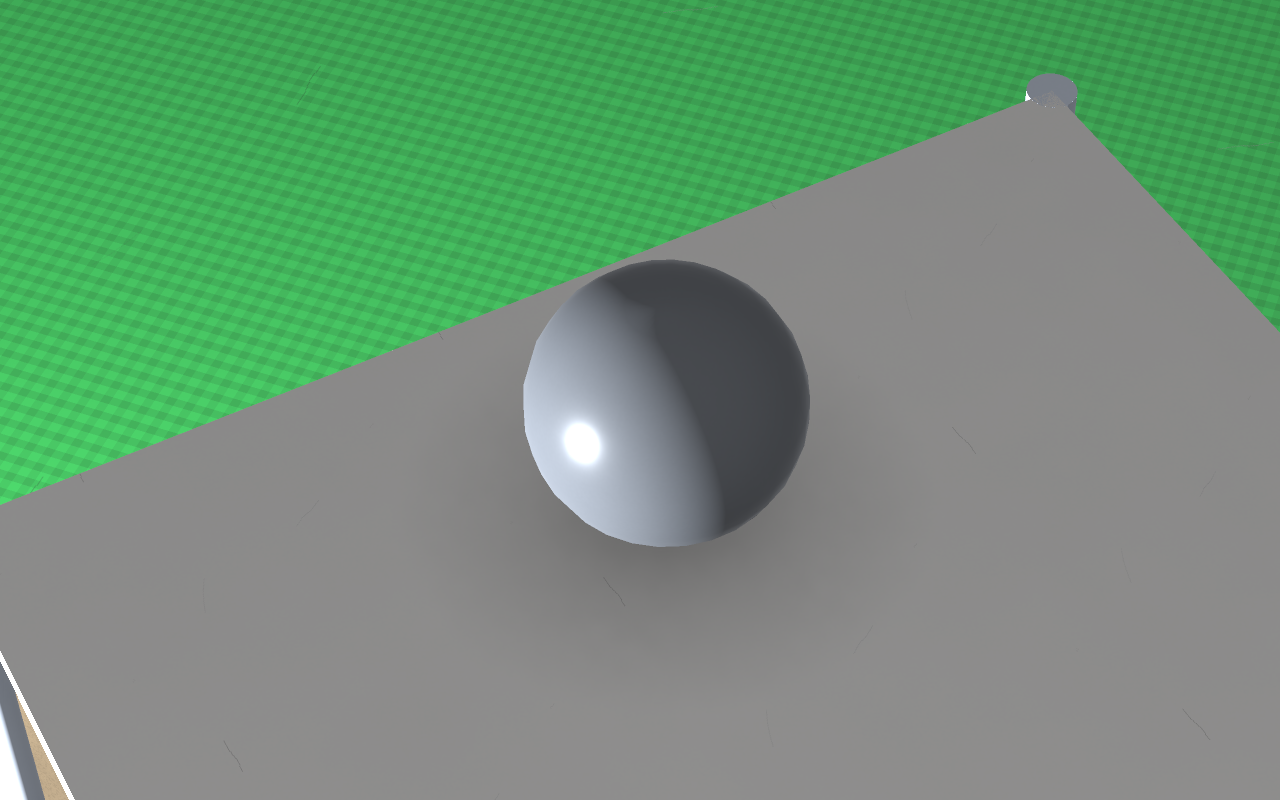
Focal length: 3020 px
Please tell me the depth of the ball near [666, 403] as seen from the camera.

66.7 cm.

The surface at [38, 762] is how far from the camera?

125.0 cm.

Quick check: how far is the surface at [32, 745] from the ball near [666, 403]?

64.4 cm.

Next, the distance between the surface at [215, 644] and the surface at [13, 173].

93.8 cm.

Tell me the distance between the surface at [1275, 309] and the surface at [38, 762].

65.6 cm.

